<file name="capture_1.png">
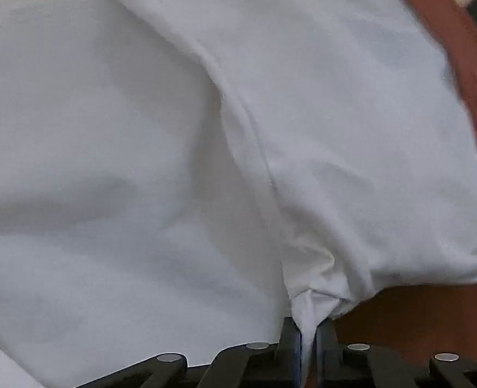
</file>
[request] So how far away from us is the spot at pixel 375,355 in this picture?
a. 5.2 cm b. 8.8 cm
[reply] b
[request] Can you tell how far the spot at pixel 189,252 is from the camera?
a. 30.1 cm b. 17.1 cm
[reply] b
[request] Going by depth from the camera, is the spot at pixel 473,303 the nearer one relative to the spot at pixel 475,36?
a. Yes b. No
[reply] a
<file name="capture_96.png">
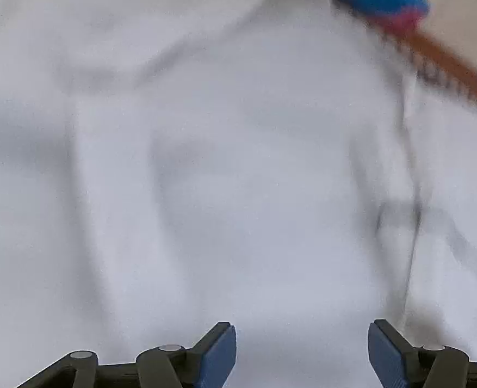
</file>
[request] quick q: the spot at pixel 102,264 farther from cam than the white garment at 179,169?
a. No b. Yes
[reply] a
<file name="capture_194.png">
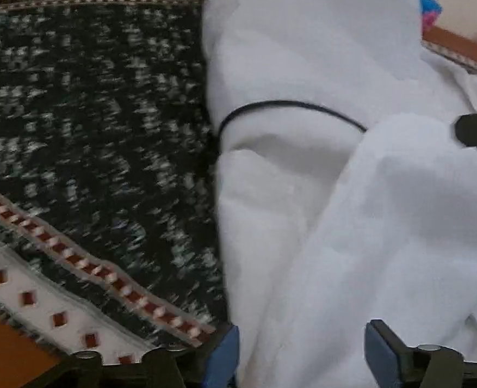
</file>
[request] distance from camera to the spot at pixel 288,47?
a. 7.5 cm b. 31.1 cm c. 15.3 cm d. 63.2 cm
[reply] b
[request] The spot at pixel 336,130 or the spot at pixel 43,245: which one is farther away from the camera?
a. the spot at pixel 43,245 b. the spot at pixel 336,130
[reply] b
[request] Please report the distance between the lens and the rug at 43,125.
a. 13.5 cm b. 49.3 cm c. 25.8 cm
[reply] c
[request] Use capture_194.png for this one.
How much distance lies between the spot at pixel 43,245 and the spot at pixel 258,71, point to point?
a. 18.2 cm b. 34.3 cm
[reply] a
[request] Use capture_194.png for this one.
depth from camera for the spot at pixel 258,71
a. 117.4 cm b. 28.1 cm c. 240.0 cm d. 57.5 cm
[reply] b
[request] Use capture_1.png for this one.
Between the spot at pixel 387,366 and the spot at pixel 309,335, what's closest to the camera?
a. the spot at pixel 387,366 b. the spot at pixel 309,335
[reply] a
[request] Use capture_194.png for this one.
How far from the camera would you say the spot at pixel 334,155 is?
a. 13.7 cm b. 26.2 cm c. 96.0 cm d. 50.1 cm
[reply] b
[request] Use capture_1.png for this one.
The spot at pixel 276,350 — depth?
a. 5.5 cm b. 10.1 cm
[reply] b
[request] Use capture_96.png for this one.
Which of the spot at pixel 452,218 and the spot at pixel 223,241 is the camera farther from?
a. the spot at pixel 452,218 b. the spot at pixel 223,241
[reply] a
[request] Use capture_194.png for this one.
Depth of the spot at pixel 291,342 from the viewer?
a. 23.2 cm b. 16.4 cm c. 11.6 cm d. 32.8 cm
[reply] b
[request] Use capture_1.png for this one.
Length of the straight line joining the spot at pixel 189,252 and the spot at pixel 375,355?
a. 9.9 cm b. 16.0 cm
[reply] a
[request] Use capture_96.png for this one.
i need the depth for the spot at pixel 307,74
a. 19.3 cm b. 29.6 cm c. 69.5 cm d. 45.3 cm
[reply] b
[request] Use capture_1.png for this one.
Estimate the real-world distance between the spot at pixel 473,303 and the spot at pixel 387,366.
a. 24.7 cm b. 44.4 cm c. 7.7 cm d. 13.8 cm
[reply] a
